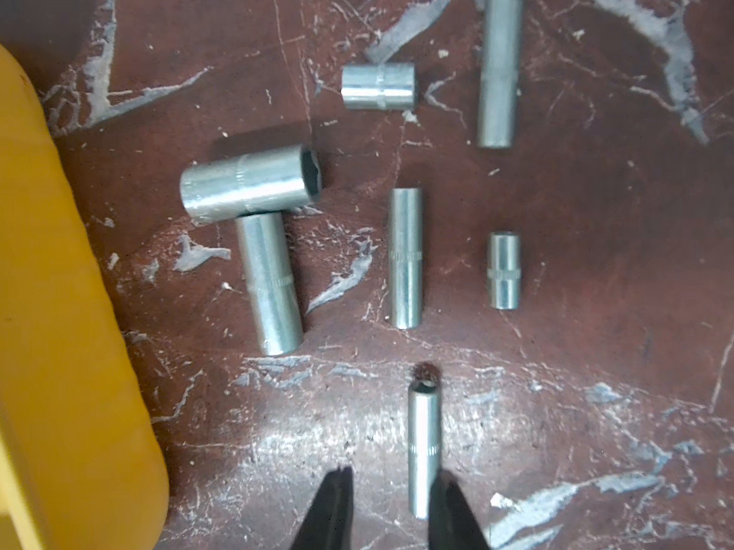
### Quick check: if the gripper pushes 11 centimeters straight ahead, do the fingertips stop short of the long socket near (x=406, y=196)?
Nope.

### Does the slim steel socket near (x=262, y=233) appear to the right of the jaws?
Nope.

### How should the slim steel socket near (x=262, y=233) be displaced, using the camera's left/right, up/down and forward/back directions, so that it sits where the long socket near (x=406, y=196) is? In cm, please.
Right: 5.1 centimeters, up: 1.2 centimeters, back: 0.7 centimeters.

